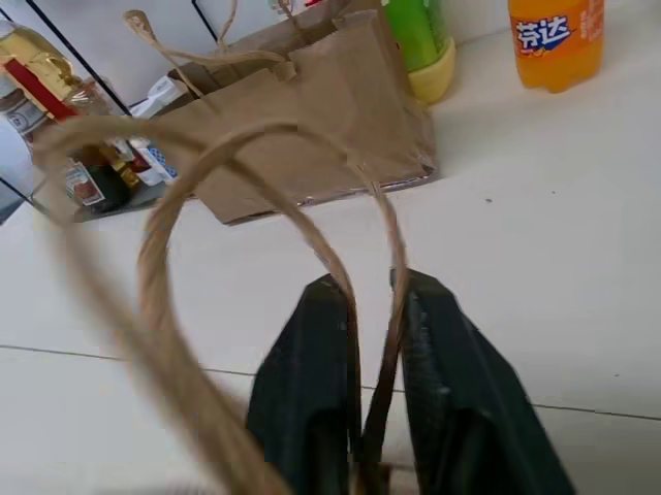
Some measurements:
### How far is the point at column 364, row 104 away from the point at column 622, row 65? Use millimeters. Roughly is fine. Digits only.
214

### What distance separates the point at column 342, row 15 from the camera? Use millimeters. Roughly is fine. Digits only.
293

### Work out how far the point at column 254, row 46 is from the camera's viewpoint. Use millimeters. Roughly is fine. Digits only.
341

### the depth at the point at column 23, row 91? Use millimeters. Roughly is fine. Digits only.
482

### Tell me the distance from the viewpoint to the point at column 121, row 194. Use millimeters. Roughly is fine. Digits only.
562

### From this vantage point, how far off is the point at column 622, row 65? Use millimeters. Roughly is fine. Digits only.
316

